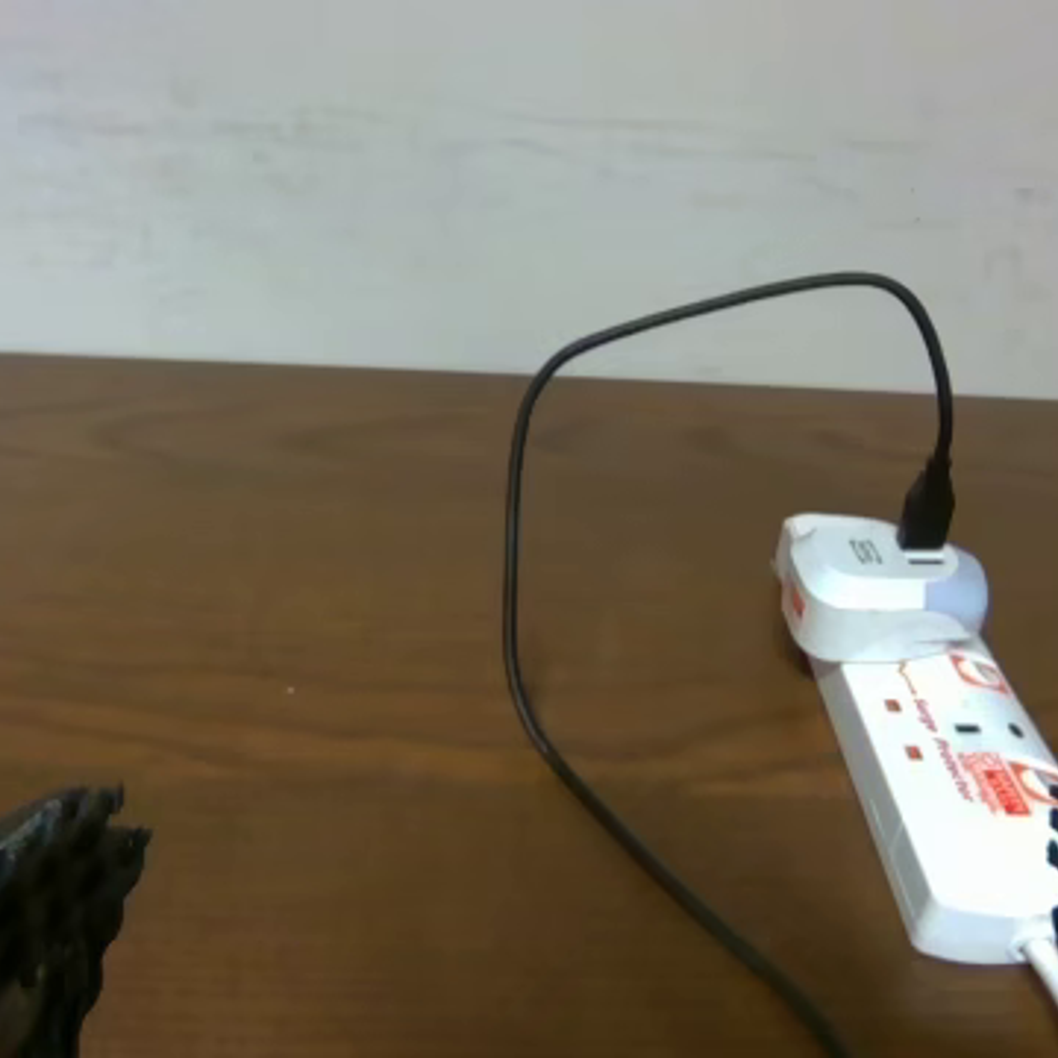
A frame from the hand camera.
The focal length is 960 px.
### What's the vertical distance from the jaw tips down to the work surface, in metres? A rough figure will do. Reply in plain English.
The tips are 0.17m up.

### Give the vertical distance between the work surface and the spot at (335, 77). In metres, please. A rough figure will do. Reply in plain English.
Its height is 0.17m.

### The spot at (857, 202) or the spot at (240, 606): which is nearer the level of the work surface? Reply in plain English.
The spot at (240, 606) is lower.

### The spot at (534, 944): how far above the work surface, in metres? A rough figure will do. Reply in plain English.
It's 0.00m up.

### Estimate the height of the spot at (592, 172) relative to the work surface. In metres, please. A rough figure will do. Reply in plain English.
It's 0.13m up.

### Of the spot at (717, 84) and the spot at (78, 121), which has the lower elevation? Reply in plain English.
It's the spot at (78, 121).

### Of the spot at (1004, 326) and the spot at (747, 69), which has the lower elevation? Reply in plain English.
It's the spot at (1004, 326).

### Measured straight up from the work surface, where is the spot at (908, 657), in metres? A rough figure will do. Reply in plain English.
Its height is 0.03m.

